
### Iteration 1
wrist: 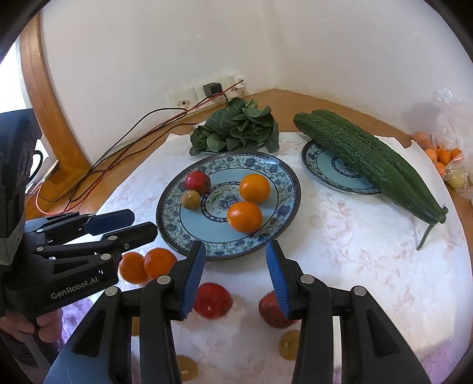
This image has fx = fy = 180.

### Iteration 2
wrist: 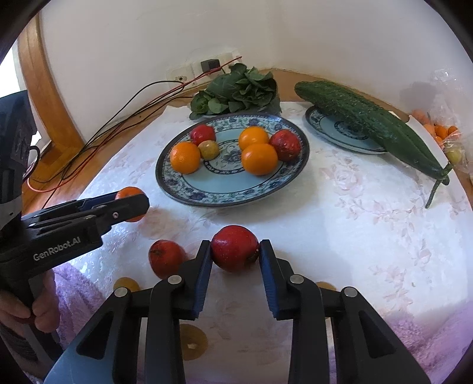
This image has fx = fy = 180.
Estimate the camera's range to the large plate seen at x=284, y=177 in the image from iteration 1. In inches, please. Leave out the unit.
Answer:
8.7
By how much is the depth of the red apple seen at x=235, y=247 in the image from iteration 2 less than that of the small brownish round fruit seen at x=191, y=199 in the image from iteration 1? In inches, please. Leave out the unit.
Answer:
4.1
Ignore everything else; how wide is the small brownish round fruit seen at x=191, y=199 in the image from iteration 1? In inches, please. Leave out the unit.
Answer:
0.9
